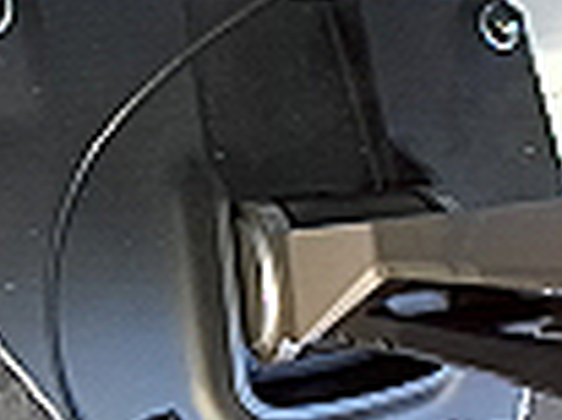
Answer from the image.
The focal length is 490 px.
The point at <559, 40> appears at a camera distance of 29 in.
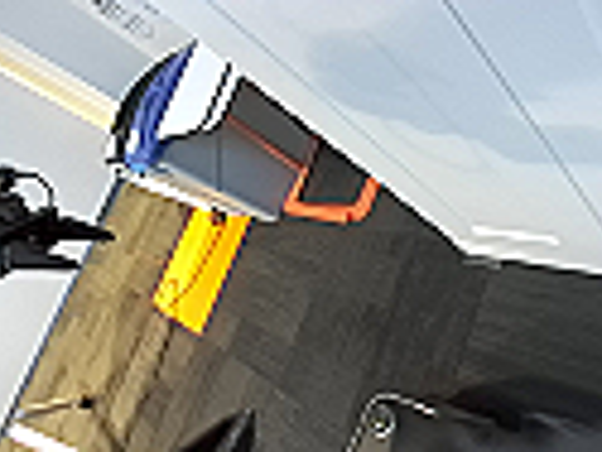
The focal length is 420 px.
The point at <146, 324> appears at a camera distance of 93 in.
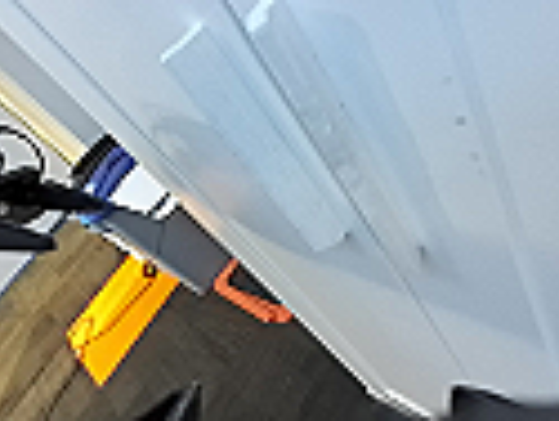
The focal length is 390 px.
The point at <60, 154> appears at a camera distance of 81 in.
